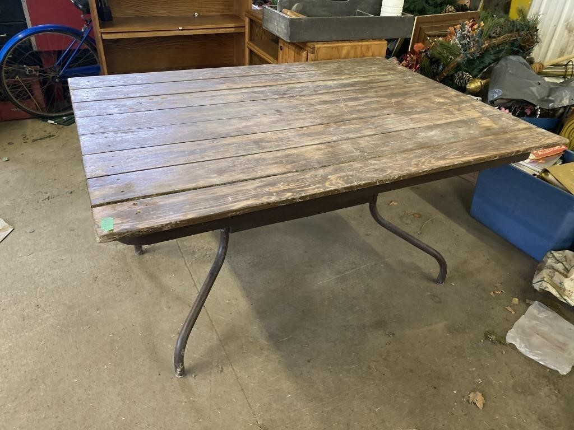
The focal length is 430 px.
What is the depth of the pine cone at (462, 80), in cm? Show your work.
Opposite edges: (453, 77), (473, 78)
Actual span: about 10.6 cm
Apparent span = sqrt((473 - 453)^2 + (78 - 77)^2) = 20 px
Depth = focal length * actual span / apparent span = 430 * 10.6 / 20 = 227.9 cm
